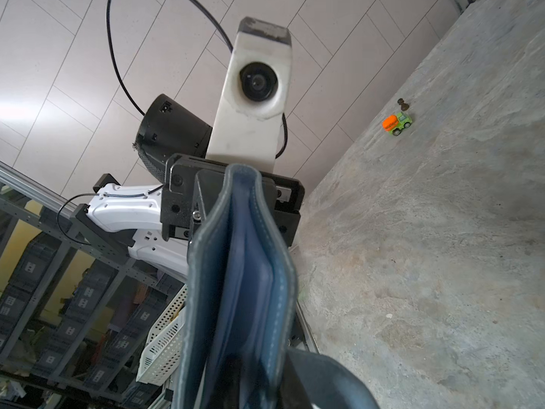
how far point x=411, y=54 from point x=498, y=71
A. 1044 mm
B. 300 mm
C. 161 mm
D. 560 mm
B
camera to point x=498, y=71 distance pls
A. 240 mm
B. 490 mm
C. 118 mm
B
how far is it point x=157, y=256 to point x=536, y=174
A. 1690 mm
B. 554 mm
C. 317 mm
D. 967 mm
B
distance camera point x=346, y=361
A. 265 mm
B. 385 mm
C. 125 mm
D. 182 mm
B
